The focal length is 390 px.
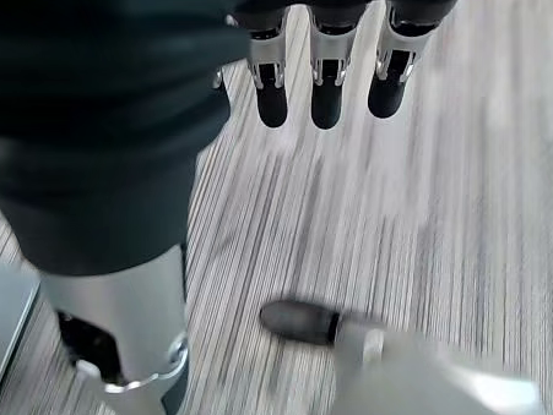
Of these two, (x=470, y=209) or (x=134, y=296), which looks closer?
(x=134, y=296)

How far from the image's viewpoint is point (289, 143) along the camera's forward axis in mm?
711

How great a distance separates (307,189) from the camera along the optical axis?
2.233ft

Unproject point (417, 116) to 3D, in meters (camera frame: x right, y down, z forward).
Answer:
(0.273, -0.175, 0.745)

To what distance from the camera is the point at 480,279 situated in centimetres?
63.1

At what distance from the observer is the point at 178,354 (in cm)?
8.3

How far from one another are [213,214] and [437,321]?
1.309ft

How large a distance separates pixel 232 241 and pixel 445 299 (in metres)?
0.359

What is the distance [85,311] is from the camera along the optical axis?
2.53 inches

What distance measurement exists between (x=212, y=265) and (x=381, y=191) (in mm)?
321

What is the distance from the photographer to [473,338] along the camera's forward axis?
0.589 meters

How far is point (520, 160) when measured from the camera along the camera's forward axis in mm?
720

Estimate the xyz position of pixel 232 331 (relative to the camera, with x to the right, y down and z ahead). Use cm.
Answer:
(-6.7, 18.9, 59.0)

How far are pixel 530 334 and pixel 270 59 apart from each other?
0.649 m

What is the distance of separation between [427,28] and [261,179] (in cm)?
57.2

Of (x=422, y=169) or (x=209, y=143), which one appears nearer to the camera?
(x=209, y=143)

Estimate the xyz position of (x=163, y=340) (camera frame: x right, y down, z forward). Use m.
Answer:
(-0.022, 0.026, 0.077)

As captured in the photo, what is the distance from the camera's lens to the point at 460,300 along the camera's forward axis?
615mm

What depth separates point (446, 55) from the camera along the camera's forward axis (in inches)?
31.44

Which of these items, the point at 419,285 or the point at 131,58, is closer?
the point at 131,58

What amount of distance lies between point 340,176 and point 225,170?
206mm
